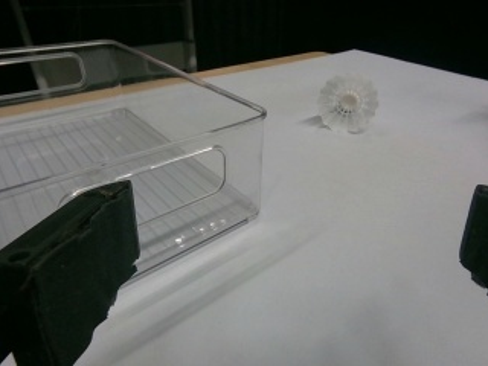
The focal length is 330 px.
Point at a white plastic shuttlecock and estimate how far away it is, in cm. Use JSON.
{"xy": [348, 102], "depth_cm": 37.2}
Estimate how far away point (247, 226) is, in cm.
22.9
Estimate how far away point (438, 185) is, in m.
0.286
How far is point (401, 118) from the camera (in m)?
0.411
